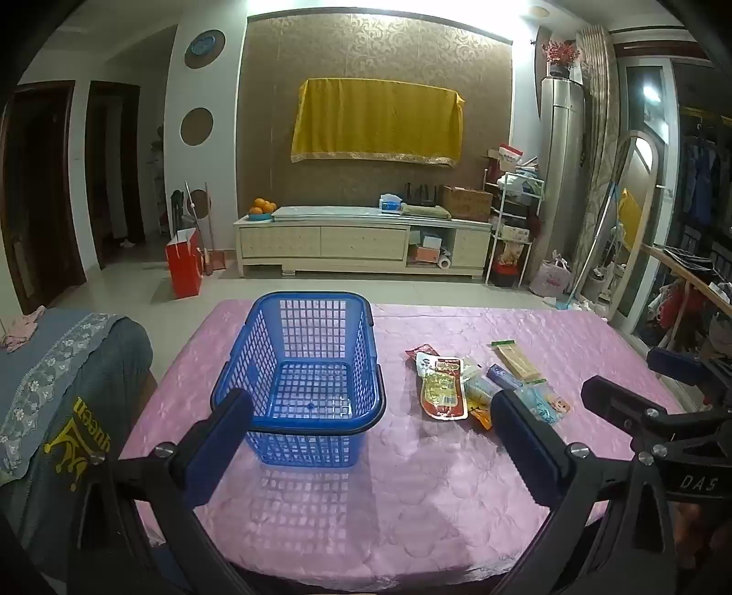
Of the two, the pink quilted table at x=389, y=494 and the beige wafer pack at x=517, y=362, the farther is the beige wafer pack.
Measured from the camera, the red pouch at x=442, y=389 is 42.2cm away.
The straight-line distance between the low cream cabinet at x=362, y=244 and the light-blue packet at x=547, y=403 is 153.4cm.
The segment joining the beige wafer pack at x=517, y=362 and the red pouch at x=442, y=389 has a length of 19.7cm.
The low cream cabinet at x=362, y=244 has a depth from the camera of 176.3cm.
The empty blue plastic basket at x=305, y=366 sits 48.5cm from the camera.
